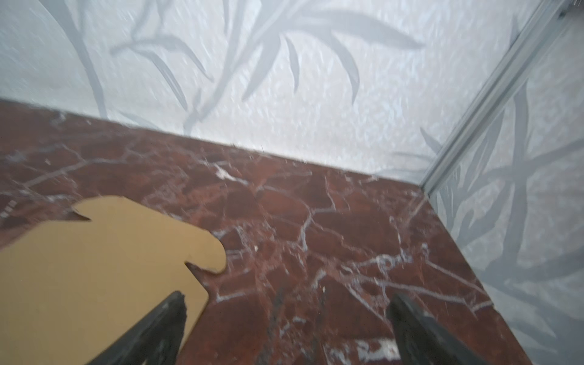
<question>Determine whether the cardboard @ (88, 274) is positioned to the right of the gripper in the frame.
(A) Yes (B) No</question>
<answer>(B)</answer>
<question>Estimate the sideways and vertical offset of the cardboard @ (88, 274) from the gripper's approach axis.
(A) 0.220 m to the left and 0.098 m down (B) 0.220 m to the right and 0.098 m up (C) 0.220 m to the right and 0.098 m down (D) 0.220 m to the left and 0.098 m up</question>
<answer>(A)</answer>
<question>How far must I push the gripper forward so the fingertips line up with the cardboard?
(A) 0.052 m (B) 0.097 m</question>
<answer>(B)</answer>
